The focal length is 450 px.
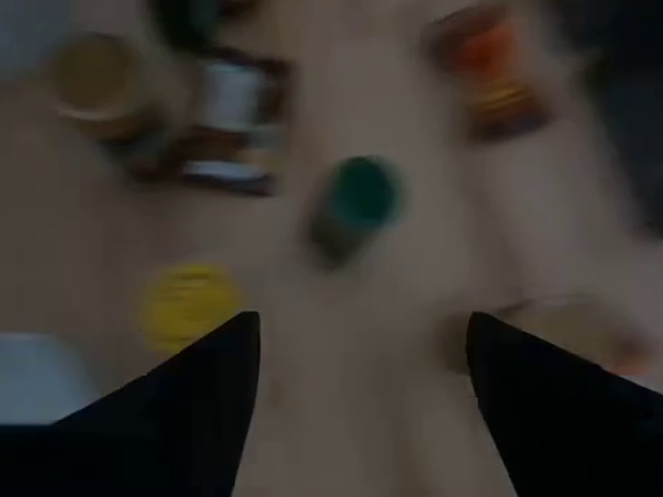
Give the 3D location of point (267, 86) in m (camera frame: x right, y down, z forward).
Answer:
(-0.053, -0.133, 0.369)

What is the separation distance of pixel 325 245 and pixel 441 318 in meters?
0.111

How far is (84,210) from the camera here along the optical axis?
0.338 m

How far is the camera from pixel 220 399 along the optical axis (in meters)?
0.076

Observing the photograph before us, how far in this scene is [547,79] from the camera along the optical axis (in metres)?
0.419

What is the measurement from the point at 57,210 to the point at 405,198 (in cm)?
27.1

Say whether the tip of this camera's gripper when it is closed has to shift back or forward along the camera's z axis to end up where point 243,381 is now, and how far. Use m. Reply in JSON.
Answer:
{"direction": "back", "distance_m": 0.019}

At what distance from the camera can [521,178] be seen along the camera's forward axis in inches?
15.42

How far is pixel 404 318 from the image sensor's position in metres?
0.350

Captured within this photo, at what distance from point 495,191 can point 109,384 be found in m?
0.337

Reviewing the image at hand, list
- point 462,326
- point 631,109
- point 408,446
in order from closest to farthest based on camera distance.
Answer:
point 408,446
point 462,326
point 631,109

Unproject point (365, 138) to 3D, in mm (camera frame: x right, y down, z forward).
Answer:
(28, -92, 381)

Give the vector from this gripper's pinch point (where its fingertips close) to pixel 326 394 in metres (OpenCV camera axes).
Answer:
(-0.013, 0.088, 0.221)

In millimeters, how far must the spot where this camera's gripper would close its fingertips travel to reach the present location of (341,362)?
237

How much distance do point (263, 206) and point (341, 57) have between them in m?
0.154

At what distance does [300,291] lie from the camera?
1.131 feet

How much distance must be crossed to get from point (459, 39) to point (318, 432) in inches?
13.61

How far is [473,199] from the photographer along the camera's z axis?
1.250 ft

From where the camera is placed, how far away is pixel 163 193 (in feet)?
1.142

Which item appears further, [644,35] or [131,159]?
[644,35]

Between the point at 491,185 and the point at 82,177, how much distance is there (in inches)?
13.03

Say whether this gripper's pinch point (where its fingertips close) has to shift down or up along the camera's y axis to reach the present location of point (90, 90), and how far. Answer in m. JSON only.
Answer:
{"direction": "up", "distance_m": 0.107}

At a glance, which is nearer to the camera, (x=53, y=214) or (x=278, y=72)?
(x=53, y=214)

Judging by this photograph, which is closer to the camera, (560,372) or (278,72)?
(560,372)

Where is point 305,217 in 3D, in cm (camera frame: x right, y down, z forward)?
(-2.0, -2.5, 35.9)

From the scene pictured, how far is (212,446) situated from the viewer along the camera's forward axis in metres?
0.073

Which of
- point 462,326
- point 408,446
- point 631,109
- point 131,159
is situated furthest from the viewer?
point 631,109
